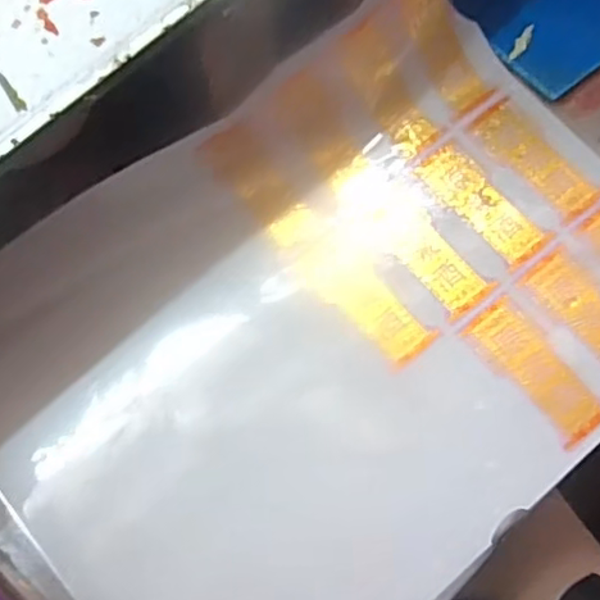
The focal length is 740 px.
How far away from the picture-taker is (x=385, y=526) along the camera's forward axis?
39.7cm

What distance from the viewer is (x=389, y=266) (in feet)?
1.463

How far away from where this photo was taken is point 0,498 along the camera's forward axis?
43.5 centimetres

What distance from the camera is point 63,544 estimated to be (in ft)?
1.366

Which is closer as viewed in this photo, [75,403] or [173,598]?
[173,598]

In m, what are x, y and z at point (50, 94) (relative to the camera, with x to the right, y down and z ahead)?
(-0.110, -0.092, 0.363)

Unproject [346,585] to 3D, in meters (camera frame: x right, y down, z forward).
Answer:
(0.027, 0.155, 0.389)

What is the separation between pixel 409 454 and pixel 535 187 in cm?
18.6

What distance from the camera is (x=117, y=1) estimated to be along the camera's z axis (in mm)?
374

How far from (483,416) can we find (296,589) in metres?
0.141

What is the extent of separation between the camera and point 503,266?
1.438 ft

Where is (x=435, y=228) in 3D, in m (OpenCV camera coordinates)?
(0.086, -0.043, 0.453)

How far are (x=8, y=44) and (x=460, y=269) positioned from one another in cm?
26.1

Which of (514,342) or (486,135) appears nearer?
(514,342)

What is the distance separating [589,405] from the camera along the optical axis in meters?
0.402

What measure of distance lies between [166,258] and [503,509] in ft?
0.816

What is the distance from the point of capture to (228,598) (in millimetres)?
396

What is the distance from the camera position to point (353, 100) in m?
0.456

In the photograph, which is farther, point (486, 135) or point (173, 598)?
point (486, 135)

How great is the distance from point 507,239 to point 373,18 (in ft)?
0.495
